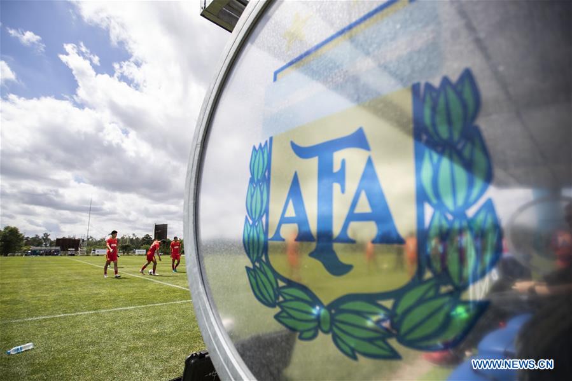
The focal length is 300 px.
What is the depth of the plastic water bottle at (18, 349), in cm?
365.0
